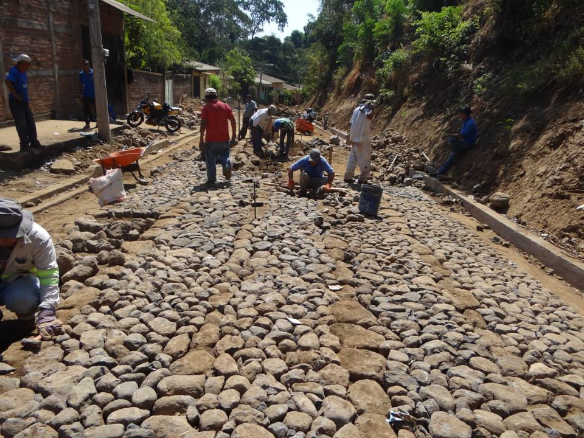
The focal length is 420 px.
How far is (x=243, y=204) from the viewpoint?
6.39 metres

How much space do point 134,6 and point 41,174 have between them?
15.1 metres

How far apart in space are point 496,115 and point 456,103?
7.83ft

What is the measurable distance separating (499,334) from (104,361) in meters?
3.01

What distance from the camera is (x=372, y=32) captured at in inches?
800

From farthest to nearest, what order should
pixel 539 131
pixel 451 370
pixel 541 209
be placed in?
pixel 539 131 → pixel 541 209 → pixel 451 370

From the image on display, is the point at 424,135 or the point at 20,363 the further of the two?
the point at 424,135

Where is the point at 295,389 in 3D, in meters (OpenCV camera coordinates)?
(0.02, 1.06, 2.60)

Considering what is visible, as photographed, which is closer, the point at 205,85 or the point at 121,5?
the point at 121,5

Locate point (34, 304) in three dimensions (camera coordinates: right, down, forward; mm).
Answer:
(-1814, 602, 2949)

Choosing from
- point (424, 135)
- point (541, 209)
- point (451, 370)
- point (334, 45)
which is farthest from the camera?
point (334, 45)

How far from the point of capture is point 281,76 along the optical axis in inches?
2238

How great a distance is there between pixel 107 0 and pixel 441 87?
33.2ft

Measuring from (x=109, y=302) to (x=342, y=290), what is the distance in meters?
2.05

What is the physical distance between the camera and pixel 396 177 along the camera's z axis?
356 inches

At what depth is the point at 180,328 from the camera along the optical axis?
3182 millimetres

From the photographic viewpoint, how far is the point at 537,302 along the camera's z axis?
4.04 meters

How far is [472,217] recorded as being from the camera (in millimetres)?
7070

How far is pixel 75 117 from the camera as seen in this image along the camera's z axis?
40.9 feet

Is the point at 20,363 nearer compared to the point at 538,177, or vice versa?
the point at 20,363

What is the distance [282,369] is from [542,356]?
1.98 metres

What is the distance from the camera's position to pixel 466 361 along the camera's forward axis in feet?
9.83

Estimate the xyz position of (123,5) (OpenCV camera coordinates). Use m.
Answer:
(-5.33, -6.73, 13.22)
